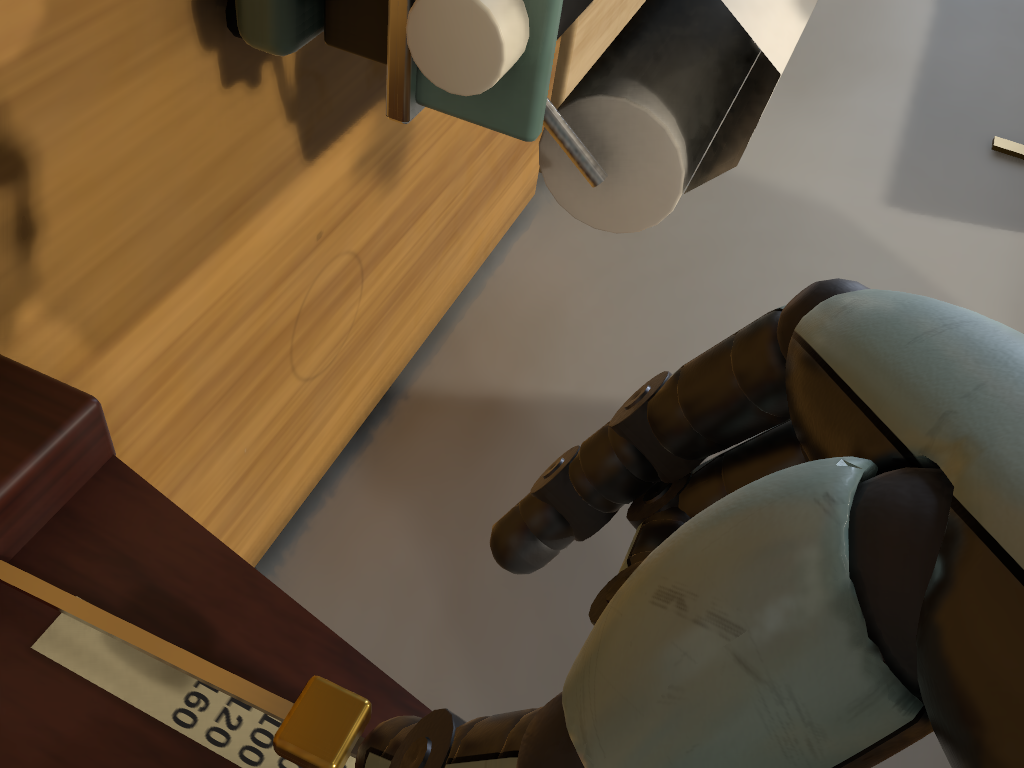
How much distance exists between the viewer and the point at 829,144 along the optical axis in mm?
911

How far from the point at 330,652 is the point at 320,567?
0.291m

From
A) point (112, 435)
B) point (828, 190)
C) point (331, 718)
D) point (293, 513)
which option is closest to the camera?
point (331, 718)

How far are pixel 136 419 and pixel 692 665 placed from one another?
30.9 cm

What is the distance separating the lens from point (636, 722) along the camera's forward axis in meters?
0.082

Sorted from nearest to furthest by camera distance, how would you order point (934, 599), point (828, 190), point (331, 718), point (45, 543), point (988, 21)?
point (934, 599) → point (331, 718) → point (45, 543) → point (828, 190) → point (988, 21)

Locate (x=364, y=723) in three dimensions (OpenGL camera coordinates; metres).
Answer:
(-0.033, -0.075, -0.208)

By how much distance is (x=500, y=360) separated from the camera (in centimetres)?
65.7

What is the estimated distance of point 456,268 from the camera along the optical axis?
2.124ft

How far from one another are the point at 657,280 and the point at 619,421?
1.979 feet

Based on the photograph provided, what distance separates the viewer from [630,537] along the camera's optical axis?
0.568 m

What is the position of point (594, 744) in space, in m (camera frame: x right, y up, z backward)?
(0.008, -0.033, -0.086)

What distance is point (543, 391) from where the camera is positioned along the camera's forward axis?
0.642m

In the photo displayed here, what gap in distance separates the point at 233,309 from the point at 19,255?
12.4 cm

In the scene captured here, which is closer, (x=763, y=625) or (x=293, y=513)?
(x=763, y=625)

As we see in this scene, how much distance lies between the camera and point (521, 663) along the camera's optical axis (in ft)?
1.654

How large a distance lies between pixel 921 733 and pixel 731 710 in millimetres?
15

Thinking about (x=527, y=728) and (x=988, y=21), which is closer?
(x=527, y=728)

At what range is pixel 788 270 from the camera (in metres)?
0.767

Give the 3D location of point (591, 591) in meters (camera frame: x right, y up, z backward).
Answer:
(0.046, -0.119, -0.540)

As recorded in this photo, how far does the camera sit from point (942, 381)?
8.3 cm

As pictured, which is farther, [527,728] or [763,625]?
[527,728]

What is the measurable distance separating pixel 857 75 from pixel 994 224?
260 millimetres
